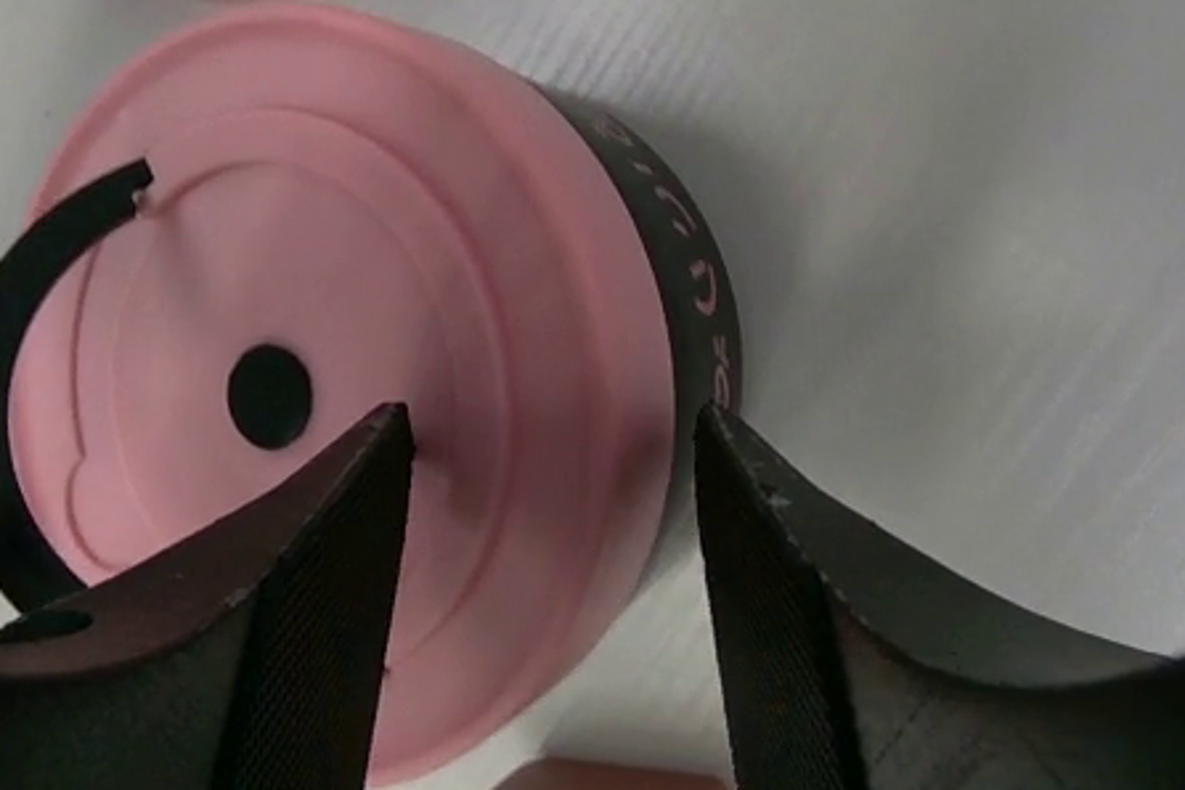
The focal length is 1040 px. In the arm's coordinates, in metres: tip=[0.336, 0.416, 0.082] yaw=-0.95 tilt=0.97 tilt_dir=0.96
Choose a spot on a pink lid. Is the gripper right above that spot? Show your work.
Pink lid: pixel (446, 242)
Going straight down, the gripper lands at: (549, 420)
Offset right in the image ≈ -0.011 m
Offset up in the image ≈ 0.025 m
Image right, in the arm's axes = (cos(yaw), sin(yaw)) = (cos(-0.95), sin(-0.95)) = (0.582, -0.813)
Image up, in the arm's axes = (-sin(yaw), cos(yaw)) = (0.813, 0.582)
Move = offset right × image right + offset up × image up = -0.011 × (0.582, -0.813) + 0.025 × (0.813, 0.582) = (0.014, 0.023) m
New position = tip + move = (0.336, 0.416) + (0.014, 0.023) = (0.350, 0.439) m
Distance to move = √(0.014² + 0.023²) = 0.027 m
Lined up (within 0.02 m)? 0.027 ≥ 0.02, so no
